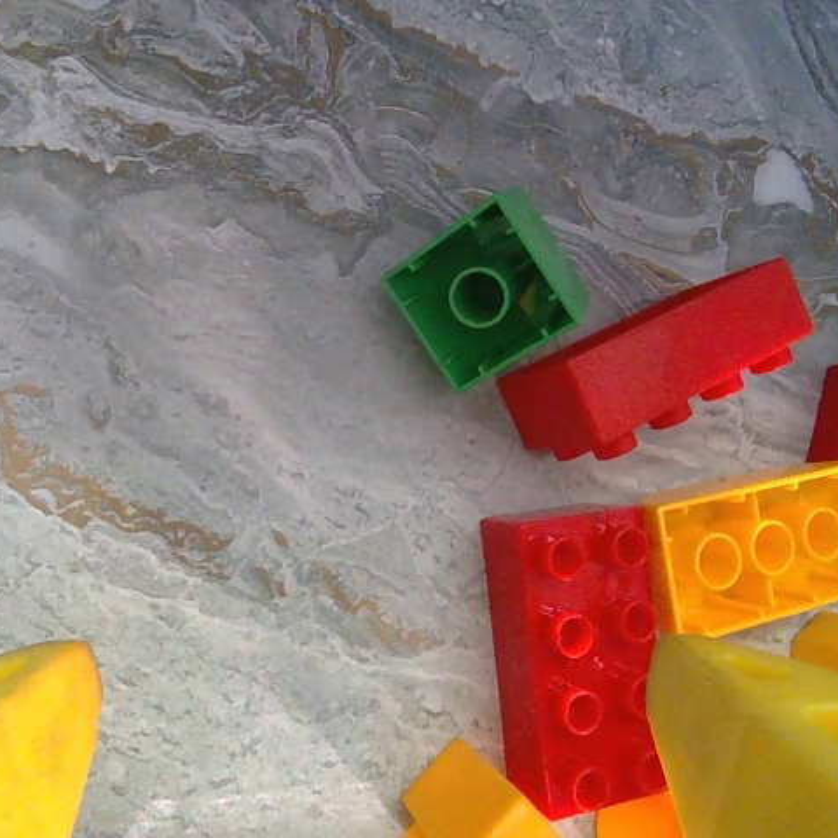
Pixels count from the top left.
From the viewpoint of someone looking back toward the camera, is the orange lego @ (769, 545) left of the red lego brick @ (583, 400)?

yes

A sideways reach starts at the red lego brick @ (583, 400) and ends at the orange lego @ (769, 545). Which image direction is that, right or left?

right

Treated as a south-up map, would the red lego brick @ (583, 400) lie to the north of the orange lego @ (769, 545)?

no

